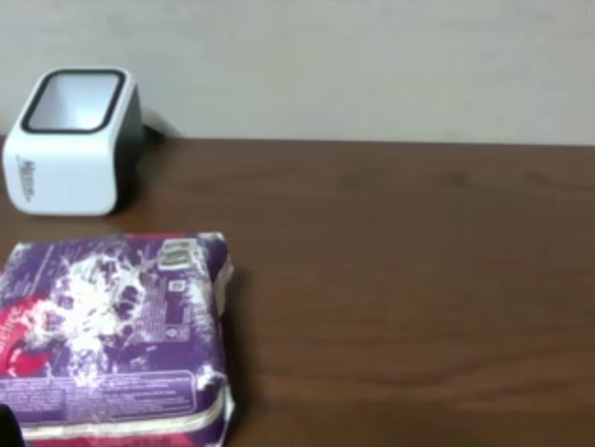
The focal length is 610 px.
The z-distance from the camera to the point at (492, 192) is 50.5 cm.
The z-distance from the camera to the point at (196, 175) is 54.5 cm.
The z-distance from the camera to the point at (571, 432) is 29.2 cm.
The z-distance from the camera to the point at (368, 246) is 43.9 cm.
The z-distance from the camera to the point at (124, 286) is 30.5 cm.
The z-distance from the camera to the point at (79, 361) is 26.6 cm.
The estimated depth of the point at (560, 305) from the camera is 37.7 cm.
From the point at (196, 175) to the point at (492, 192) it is 25.7 cm.
